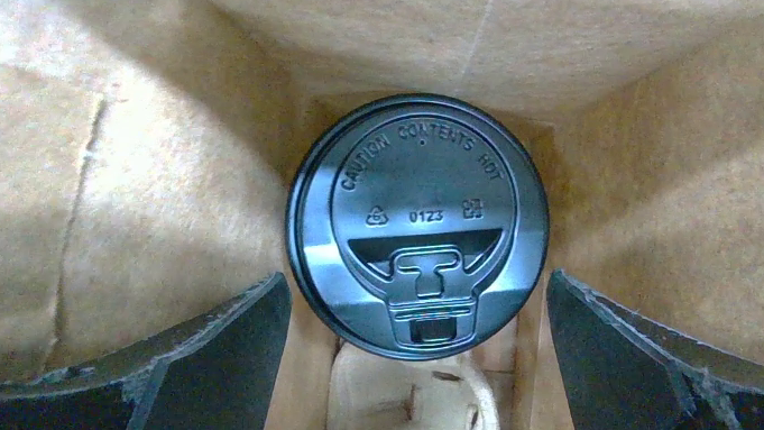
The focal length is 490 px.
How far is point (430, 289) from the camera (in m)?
0.153
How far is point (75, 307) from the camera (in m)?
0.085
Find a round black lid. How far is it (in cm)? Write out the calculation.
Location: (416, 210)
Edge pixels: (417, 94), (417, 359)
Size in the image = 359 - 94 = 265 px
Real size ≈ 8.4 cm
Depth = focal length × real size / size in the image = 490 × 8.4 / 265 = 15.5 cm
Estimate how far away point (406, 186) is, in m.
0.152
